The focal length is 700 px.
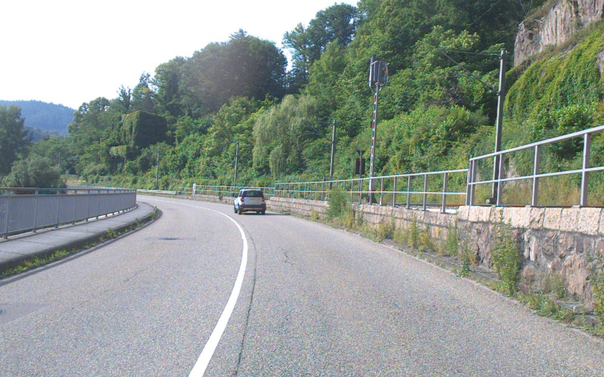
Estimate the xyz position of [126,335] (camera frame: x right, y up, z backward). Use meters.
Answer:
(-1.90, -1.53, -7.61)

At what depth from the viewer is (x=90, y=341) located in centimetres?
739

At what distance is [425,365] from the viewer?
630 cm

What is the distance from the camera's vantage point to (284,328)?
800 cm

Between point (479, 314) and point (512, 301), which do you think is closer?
point (479, 314)

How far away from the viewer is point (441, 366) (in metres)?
6.07

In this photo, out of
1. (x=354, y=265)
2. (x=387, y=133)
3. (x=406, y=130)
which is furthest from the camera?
(x=387, y=133)

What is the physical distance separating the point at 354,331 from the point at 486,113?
5351cm

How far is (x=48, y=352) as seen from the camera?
6.80 metres

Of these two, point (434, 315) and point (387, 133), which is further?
point (387, 133)

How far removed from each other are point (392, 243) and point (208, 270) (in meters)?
7.56

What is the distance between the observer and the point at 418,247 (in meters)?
17.7

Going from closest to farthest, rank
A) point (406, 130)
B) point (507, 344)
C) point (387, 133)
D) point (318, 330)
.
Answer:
1. point (507, 344)
2. point (318, 330)
3. point (406, 130)
4. point (387, 133)

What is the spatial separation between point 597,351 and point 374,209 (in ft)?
63.8

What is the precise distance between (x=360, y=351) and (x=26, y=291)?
20.7ft

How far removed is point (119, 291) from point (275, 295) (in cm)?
243

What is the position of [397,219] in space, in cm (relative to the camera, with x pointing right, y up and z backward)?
(307, -94, -2226)

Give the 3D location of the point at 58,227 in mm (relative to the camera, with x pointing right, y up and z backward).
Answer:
(-7619, -1164, -22119)

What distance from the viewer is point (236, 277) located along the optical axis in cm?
1262

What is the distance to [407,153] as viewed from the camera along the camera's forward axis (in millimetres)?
54579

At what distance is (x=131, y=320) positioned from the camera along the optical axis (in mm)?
8511

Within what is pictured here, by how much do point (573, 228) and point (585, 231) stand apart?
0.39 meters

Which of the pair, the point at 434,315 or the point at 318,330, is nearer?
the point at 318,330
